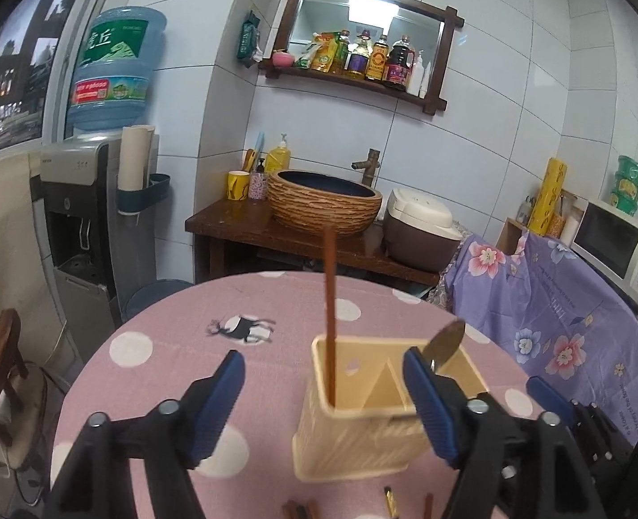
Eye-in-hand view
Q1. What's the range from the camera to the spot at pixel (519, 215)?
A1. Around 109 cm

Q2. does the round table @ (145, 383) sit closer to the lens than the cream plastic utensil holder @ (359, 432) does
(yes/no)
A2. No

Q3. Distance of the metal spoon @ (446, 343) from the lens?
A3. Around 22 cm

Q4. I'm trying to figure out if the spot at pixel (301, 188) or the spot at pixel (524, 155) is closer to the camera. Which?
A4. The spot at pixel (301, 188)

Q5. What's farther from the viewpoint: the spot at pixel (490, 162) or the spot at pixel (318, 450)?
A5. The spot at pixel (490, 162)

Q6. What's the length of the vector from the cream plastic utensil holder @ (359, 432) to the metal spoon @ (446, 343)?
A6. Around 11 cm

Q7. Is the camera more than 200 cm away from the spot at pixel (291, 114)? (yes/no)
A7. No

